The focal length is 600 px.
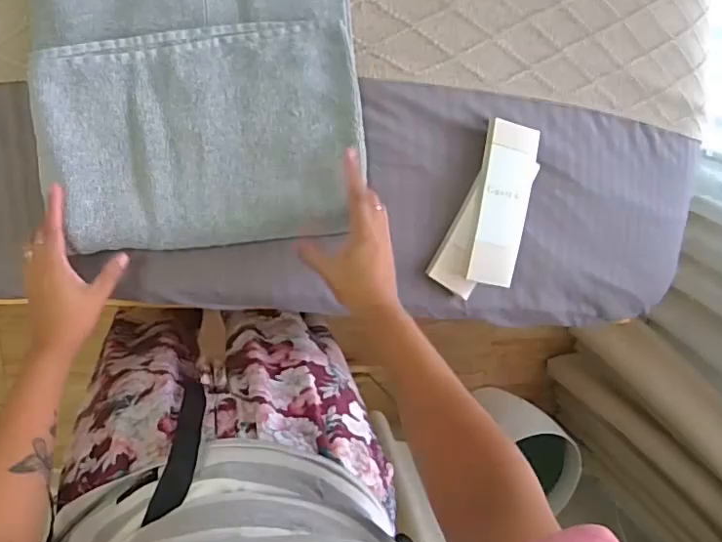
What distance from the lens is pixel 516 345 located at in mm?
1442

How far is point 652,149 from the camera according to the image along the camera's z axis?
2.444ft

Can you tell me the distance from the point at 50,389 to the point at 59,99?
0.265 meters

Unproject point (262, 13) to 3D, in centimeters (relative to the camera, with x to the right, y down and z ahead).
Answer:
(-8.1, -25.5, 55.4)

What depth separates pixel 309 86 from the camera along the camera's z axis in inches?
22.40

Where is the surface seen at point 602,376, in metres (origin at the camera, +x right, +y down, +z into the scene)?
(0.626, 0.236, 1.417)

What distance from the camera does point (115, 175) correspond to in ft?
1.718

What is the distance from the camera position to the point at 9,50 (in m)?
0.501

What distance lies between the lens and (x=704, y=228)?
213.4 cm

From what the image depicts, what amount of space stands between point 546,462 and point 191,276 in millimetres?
1032

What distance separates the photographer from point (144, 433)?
0.543 metres

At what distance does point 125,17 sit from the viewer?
1.670 ft

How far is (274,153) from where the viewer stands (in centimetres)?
57.4

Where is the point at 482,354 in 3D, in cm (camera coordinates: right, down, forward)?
(30.8, 19.5, 146.5)
